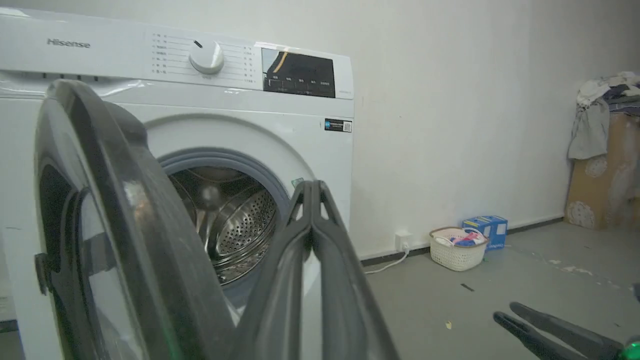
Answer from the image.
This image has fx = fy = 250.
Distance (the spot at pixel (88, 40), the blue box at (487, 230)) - 1.861m.
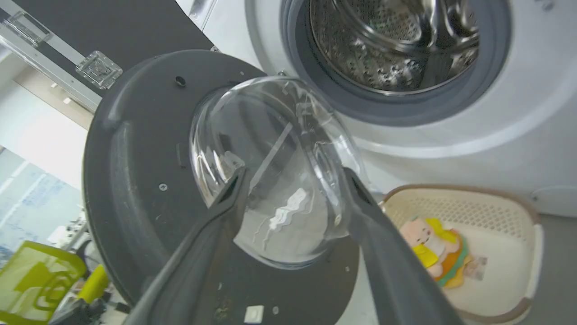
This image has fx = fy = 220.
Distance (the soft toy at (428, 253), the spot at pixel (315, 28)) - 0.525m.
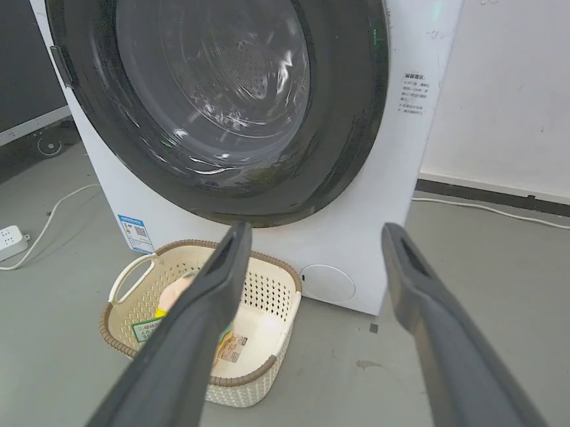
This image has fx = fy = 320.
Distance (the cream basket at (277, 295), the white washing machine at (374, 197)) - 0.287m.
